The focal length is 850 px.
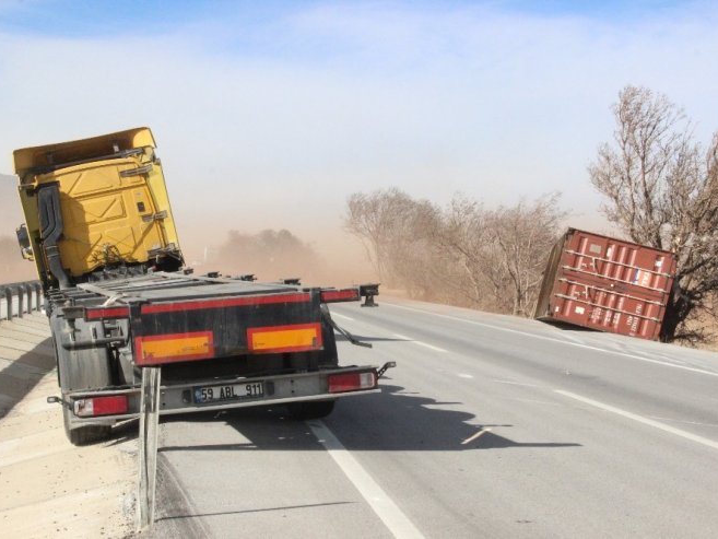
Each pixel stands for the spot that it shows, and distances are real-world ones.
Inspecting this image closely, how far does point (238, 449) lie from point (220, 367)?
73 cm

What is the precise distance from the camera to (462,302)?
41.5 meters

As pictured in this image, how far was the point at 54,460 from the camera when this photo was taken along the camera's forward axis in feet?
24.1

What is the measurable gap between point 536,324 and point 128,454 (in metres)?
17.6

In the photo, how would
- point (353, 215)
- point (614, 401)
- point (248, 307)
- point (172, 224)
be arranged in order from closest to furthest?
1. point (248, 307)
2. point (614, 401)
3. point (172, 224)
4. point (353, 215)

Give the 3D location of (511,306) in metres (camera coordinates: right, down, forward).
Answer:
(6.55, 1.59, 36.73)

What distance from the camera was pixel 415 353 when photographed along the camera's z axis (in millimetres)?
14743

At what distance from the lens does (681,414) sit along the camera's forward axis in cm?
906

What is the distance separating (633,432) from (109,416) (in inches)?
185

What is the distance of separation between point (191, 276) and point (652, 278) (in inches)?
573

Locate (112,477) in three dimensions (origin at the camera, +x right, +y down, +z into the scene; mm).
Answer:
(-1850, 1555, 6376)

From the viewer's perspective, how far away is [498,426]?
804cm

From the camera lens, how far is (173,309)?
6.09m

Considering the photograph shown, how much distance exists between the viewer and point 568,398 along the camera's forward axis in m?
9.94

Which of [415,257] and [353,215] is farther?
[353,215]

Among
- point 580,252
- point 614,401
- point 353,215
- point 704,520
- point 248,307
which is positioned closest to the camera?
point 704,520

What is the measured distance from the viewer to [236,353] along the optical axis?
6.28 meters

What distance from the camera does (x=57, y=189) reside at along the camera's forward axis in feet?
40.2

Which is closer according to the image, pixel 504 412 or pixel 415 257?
pixel 504 412

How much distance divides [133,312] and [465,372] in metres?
7.04

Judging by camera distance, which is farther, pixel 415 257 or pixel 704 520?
pixel 415 257

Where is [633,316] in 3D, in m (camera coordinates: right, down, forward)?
(6.84, 1.17, 21.43)

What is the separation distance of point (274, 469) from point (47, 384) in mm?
7358
